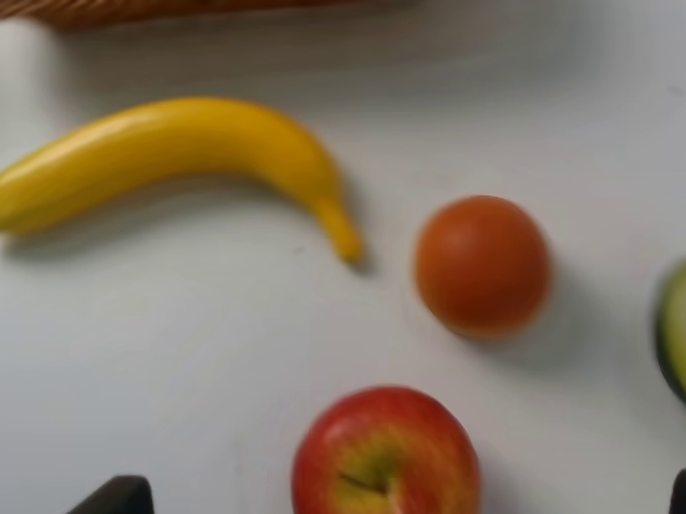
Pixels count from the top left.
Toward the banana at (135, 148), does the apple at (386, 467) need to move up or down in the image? up
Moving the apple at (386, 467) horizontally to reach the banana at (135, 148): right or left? left
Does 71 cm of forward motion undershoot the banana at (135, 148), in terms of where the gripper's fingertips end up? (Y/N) N
